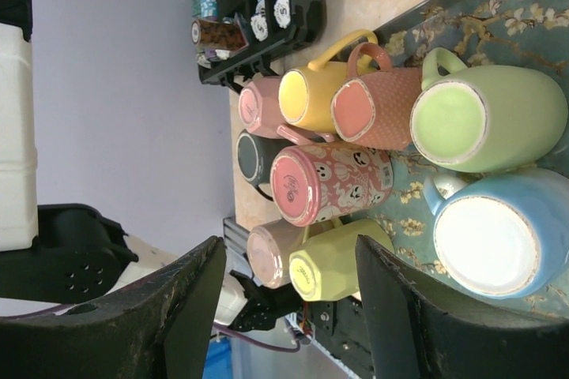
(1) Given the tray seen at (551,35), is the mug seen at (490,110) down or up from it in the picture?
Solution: down
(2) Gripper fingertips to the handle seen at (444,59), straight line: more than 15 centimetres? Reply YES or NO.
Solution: YES
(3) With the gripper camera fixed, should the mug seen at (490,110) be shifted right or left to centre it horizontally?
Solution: left
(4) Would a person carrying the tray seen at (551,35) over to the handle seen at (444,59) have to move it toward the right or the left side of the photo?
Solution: left
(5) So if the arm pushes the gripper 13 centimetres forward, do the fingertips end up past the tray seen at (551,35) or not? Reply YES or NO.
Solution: NO
